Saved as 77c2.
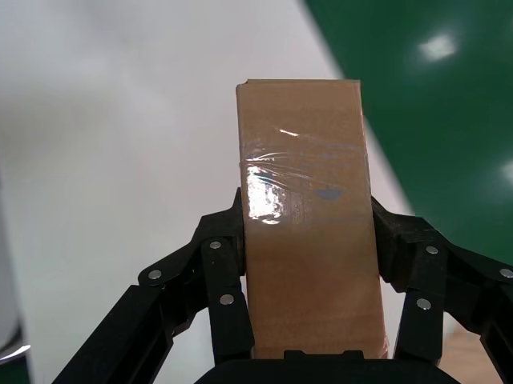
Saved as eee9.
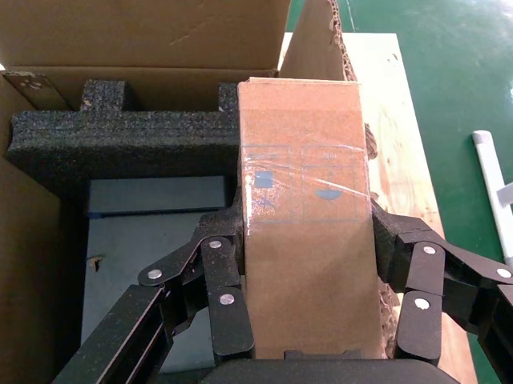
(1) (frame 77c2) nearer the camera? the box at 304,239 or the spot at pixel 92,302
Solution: The box at 304,239, it seems.
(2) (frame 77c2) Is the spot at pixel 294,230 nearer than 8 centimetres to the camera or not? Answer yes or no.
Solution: No
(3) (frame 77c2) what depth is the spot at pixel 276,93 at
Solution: I'd estimate 14.9 centimetres.
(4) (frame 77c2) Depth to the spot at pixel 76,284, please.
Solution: The camera is 49.3 centimetres from the spot at pixel 76,284.
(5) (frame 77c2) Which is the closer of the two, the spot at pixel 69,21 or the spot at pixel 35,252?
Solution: The nearer one is the spot at pixel 35,252.
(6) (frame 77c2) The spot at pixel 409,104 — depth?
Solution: 76.9 centimetres from the camera.
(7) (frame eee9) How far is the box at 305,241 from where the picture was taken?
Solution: That's 13.5 centimetres.
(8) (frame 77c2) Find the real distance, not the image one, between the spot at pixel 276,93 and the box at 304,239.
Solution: Somewhere around 6.3 centimetres.
